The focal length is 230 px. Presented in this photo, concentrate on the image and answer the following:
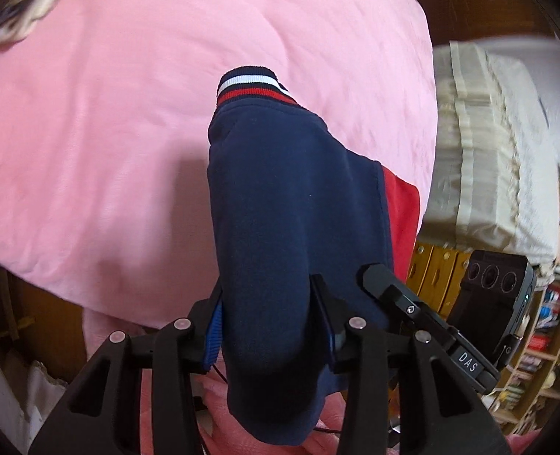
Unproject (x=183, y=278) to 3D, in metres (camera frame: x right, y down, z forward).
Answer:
(-0.158, 0.085, 0.342)

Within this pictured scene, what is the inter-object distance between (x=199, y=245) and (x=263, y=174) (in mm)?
267

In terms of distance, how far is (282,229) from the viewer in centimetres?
11.2

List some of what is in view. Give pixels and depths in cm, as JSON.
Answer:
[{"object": "folded navy garment", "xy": [288, 223], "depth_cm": 11.5}, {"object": "pink bed", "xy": [111, 134], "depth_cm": 24.8}]

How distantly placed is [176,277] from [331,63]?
552 millimetres

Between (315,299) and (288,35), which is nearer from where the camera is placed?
(315,299)

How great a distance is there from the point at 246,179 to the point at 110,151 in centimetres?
28.5

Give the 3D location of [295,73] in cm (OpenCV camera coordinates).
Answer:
(3.3, -30.5, 37.4)

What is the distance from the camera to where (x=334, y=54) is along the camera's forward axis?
0.416 meters

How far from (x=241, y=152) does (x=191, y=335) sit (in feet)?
0.304

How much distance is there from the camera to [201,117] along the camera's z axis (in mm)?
308

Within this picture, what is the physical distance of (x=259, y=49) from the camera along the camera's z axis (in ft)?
1.074

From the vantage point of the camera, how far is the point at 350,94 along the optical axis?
1.487ft

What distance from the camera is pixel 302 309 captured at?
3.91 inches

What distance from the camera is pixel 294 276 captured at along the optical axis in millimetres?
105

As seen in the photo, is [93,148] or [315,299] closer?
[315,299]

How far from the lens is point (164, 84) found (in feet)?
0.886

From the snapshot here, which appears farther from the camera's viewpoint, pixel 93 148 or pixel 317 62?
pixel 317 62
